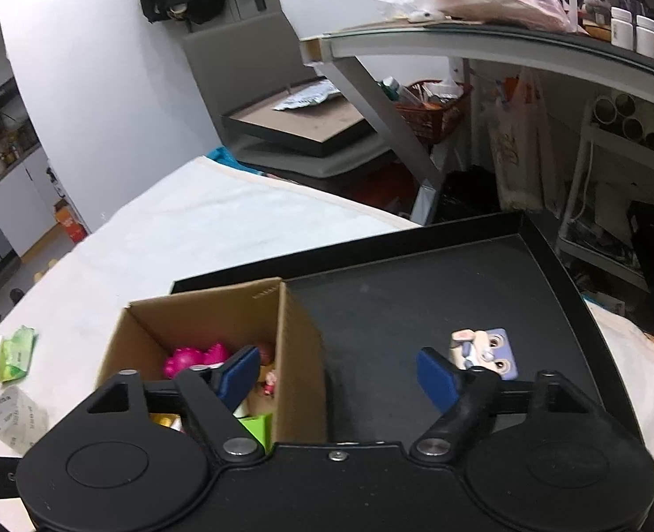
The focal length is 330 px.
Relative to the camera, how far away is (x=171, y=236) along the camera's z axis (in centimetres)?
51.0

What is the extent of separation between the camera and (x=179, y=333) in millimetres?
264

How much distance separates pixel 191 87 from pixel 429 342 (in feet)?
5.608

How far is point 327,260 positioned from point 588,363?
0.276 meters

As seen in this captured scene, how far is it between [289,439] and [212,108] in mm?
864

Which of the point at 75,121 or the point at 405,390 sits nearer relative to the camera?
the point at 405,390

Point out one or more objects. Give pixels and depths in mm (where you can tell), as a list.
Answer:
- glass-topped desk [483,43]
- black tray [417,299]: 303 mm

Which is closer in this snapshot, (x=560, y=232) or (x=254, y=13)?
(x=560, y=232)

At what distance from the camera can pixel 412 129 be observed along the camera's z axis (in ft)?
1.864

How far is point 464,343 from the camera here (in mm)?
219

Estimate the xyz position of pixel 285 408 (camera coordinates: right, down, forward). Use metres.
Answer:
(-0.023, 0.076, 0.164)

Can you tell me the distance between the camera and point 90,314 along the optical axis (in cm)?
41.5

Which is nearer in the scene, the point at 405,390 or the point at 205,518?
the point at 205,518

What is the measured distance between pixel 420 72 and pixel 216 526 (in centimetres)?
91.1

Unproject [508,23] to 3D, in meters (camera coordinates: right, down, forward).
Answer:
(0.196, -0.269, 0.246)

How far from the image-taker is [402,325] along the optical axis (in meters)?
0.287

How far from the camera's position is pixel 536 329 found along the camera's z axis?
24.5 cm

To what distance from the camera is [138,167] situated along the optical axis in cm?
139.4
